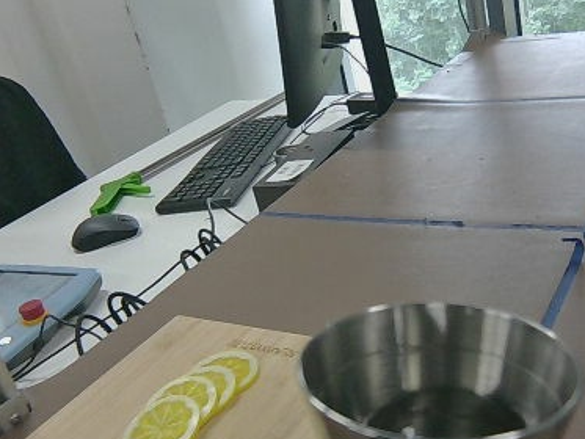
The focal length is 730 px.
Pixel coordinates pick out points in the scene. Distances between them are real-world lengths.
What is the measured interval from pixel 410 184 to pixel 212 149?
68.5cm

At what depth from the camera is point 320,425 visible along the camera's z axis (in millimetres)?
163

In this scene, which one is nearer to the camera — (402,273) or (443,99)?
(402,273)

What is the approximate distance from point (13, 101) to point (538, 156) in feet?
3.863

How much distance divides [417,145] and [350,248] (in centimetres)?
29.4

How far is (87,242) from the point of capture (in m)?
1.198

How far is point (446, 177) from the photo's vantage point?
0.867 m

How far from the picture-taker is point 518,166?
2.785ft

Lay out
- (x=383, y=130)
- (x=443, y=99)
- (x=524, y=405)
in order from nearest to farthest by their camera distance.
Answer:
(x=524, y=405), (x=383, y=130), (x=443, y=99)

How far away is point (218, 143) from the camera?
1521 mm

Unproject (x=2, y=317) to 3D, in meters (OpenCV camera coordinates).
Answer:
(-0.372, 0.127, 0.990)

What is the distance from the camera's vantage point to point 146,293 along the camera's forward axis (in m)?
1.001

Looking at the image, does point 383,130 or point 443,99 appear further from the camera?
point 443,99

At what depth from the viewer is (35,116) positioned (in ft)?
5.486

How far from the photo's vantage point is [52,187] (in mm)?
1647

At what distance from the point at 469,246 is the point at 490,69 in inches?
25.86

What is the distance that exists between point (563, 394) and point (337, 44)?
1.138m

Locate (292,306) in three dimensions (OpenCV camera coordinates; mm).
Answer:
(0, 81, 684)

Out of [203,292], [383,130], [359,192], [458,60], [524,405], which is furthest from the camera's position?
[458,60]

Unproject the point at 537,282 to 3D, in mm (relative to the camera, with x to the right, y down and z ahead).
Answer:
(212, 55, 614)

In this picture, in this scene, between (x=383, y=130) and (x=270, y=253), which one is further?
(x=383, y=130)

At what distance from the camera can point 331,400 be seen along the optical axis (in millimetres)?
184

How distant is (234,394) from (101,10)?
2.113 meters
